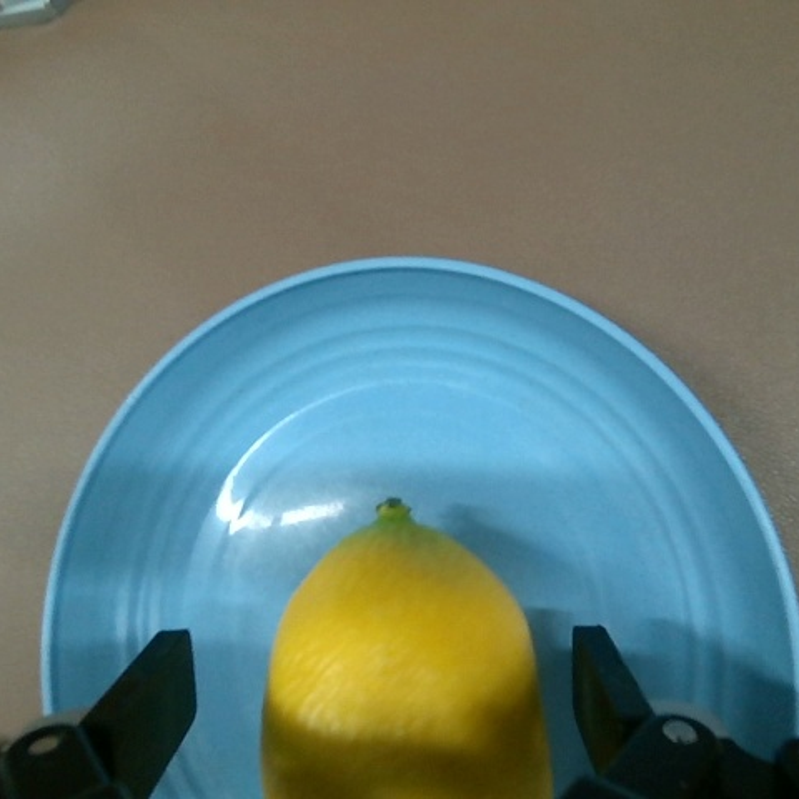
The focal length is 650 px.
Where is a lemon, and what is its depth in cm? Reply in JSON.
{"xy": [398, 658], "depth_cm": 12.0}
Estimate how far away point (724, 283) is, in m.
0.175
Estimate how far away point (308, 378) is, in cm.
19.4
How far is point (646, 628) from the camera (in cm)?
16.0
